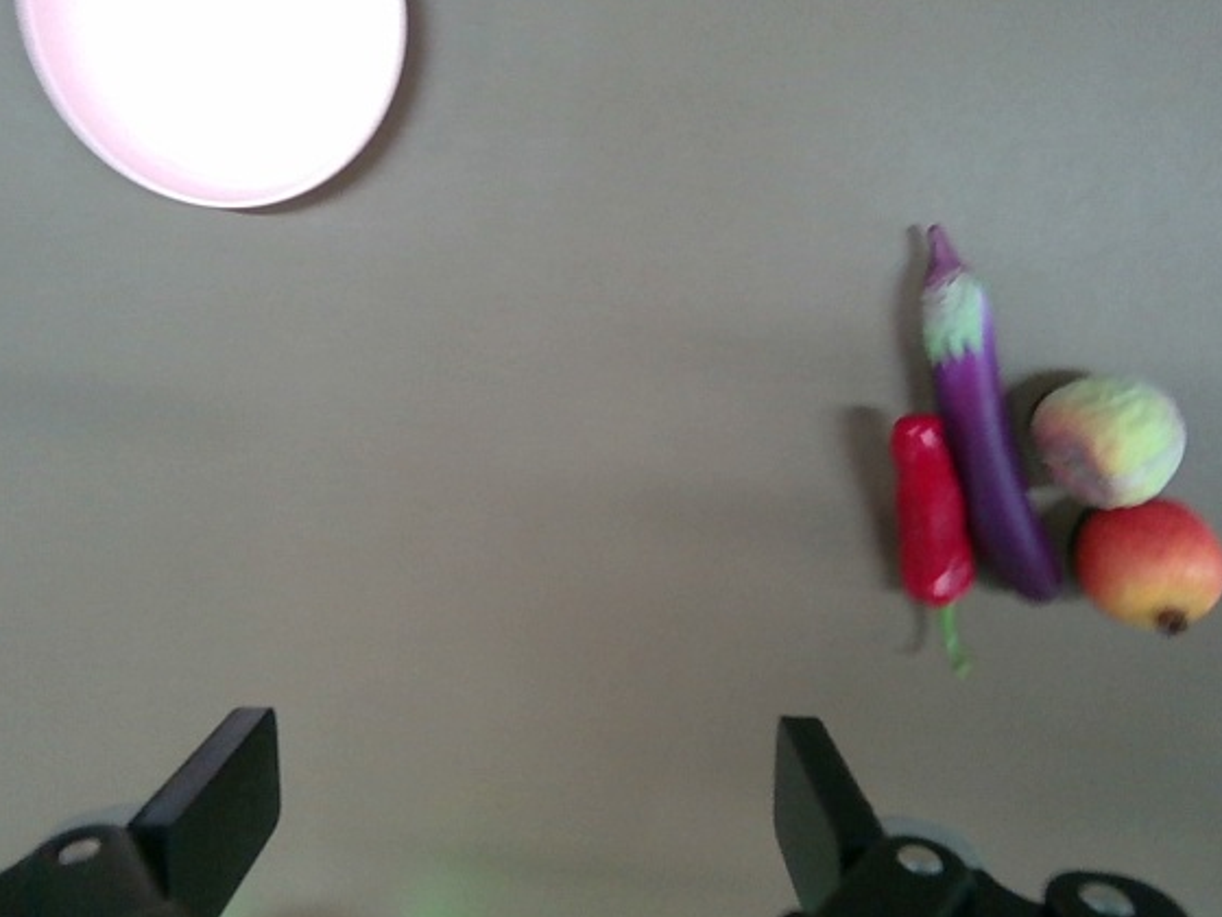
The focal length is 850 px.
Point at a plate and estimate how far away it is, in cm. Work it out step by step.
Location: (217, 51)
Edges: (31, 58), (402, 58)
Apparent size = 402 - 31 = 371 px
Real size ≈ 19.3 cm
Depth = focal length × real size / apparent size = 850 × 19.3 / 371 = 44.2 cm
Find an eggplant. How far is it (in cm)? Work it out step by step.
Location: (1007, 533)
Edges: (927, 230), (1030, 598)
Apparent size = √((1030 - 927)² + (598 - 230)²) = 382 px
Real size ≈ 23.9 cm
Depth = focal length × real size / apparent size = 850 × 23.9 / 382 = 53.2 cm
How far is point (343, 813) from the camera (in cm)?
59.6
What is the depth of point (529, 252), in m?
0.497
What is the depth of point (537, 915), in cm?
62.1
